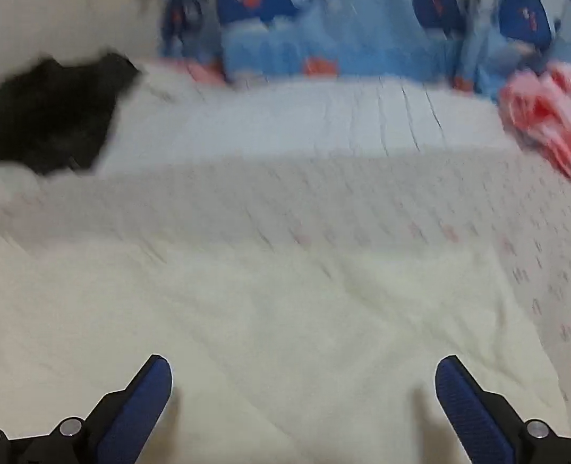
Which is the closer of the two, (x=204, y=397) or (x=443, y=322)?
(x=204, y=397)

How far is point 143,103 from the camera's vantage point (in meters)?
0.72

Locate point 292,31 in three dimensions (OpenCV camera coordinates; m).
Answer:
(0.014, -0.552, 0.776)

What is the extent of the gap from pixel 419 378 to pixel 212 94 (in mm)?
804

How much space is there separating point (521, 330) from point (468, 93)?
0.69 m

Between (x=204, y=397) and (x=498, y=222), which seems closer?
(x=204, y=397)

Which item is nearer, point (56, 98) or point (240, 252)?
point (240, 252)

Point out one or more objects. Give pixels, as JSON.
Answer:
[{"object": "black clothes", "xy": [36, 112]}]

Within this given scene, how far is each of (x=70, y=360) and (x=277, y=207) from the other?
288 mm

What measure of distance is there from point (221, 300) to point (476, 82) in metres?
0.80

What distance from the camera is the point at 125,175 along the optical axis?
557mm

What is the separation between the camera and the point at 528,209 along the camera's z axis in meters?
0.34

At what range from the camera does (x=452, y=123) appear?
551 mm

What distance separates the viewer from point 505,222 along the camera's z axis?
1.055 feet

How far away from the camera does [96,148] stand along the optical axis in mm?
613

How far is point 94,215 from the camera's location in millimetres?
451

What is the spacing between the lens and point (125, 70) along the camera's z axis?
26.97 inches

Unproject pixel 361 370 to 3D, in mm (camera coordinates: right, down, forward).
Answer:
(52, 94, 205)
